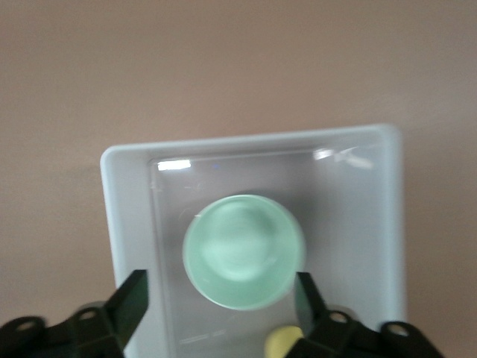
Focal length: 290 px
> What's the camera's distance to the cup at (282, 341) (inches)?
13.3 in.
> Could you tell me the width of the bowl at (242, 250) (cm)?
14.6 cm.
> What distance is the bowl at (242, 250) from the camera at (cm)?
34.9 cm.
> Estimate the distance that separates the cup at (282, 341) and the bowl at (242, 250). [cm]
11.7 cm.
